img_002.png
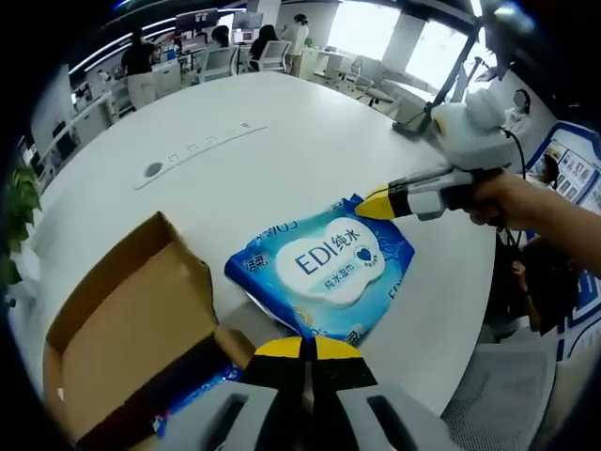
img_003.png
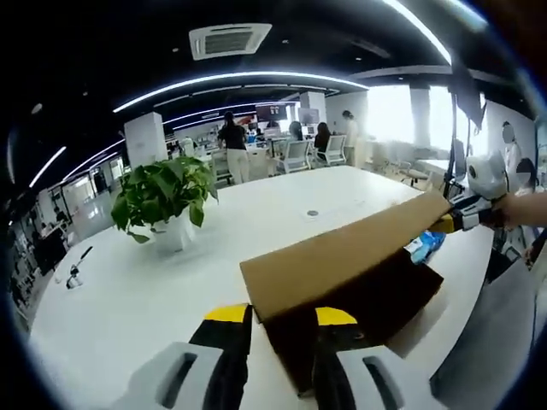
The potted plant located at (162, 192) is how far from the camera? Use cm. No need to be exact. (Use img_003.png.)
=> 35
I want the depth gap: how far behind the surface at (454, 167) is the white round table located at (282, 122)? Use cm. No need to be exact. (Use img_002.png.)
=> 23
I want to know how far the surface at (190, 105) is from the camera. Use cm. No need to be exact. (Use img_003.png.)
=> 439
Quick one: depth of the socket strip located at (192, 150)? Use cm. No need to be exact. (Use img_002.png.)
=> 30
